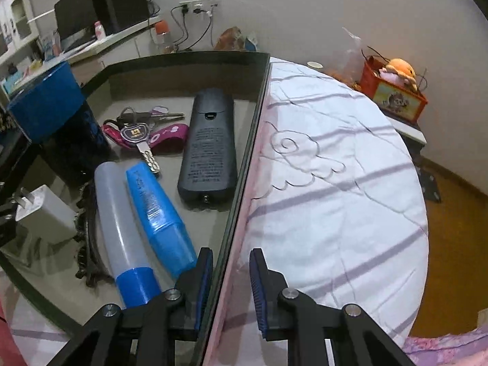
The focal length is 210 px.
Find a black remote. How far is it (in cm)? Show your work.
Pixel: (209, 149)
Edges: (185, 144), (236, 153)
Apparent span = √((236 - 185)² + (153 - 144)²) = 52 px
Physical span ≈ 4.0 cm
Depth = focal length · physical span / apparent span = 210 · 4.0 / 52 = 16.2 cm
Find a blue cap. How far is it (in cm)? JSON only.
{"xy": [138, 287], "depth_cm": 9.5}
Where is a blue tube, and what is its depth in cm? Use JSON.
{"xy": [159, 214], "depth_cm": 12.1}
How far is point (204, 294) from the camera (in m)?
0.081
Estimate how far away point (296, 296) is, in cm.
7.2
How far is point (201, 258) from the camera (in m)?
0.098
